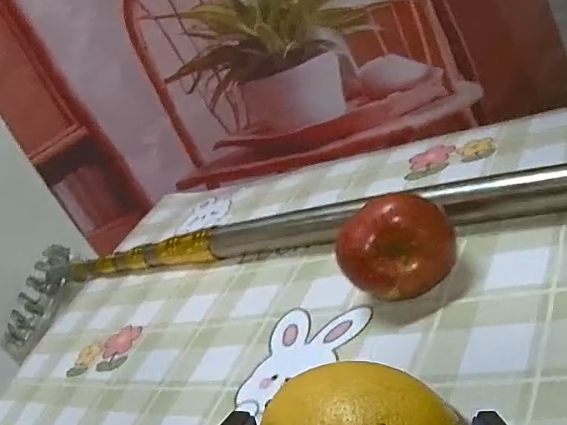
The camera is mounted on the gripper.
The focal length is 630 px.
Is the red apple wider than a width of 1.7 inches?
yes
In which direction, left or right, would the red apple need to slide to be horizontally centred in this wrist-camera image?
left
